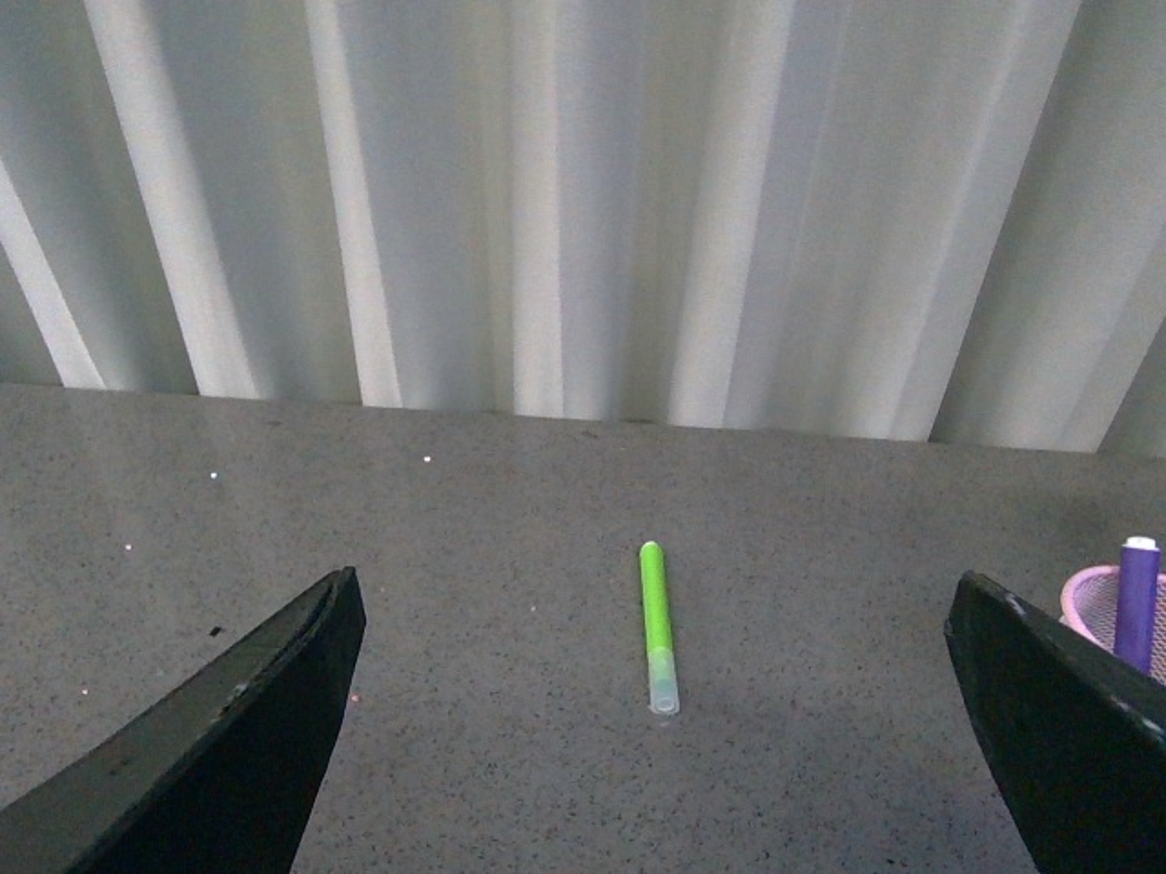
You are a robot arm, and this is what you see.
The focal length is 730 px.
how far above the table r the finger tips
I'd estimate 26.5cm.
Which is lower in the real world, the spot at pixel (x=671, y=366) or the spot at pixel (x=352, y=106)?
It's the spot at pixel (x=671, y=366).
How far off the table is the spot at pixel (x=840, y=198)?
It's 20.5cm up.
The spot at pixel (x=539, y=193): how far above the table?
It's 20.6cm up.
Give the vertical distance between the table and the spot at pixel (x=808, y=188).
Its height is 21.4cm.
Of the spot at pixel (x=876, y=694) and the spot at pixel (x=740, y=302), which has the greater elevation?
The spot at pixel (x=740, y=302) is higher.
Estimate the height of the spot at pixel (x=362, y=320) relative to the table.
It's 9.1cm up.
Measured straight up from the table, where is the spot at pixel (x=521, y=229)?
It's 17.4cm up.
